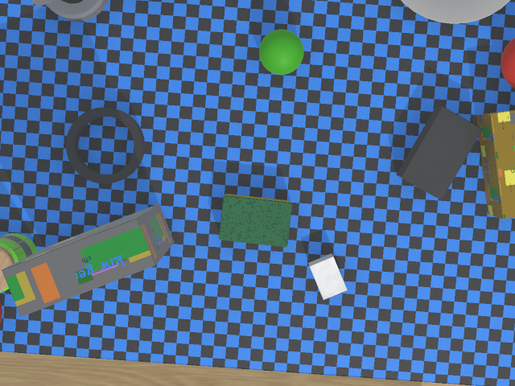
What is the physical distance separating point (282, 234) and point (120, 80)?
0.952ft

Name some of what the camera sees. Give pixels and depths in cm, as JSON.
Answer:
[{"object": "sponge", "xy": [255, 220], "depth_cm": 108.4}, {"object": "box", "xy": [439, 152], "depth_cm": 107.3}]

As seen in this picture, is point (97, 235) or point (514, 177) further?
point (514, 177)

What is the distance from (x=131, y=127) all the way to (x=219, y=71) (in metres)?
0.14

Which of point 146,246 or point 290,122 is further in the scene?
point 290,122

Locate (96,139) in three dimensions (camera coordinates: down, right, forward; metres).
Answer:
(-0.070, -0.211, 1.115)

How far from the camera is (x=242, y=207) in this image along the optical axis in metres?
1.08

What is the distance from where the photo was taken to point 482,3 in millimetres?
1090

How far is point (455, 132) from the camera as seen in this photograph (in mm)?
1071

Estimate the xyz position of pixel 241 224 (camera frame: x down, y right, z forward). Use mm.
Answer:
(40, -21, 1084)

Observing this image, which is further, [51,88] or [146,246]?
[51,88]

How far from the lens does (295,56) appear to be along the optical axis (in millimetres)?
1059

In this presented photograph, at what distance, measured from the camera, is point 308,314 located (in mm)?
1130

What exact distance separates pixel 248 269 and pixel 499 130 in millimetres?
365

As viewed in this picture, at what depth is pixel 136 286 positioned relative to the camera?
112.8 centimetres

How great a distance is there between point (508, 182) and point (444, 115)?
114mm

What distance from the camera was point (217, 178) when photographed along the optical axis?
1.12 m

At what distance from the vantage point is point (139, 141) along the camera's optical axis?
1092 millimetres
